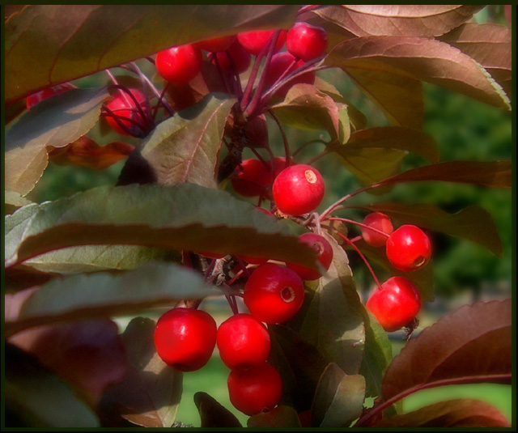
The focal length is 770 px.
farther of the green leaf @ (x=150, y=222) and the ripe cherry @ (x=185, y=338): The ripe cherry.
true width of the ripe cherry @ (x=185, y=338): 0.6 inches.
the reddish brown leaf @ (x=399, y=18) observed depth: 8.5 inches.
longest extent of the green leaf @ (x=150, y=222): 2.4 inches.
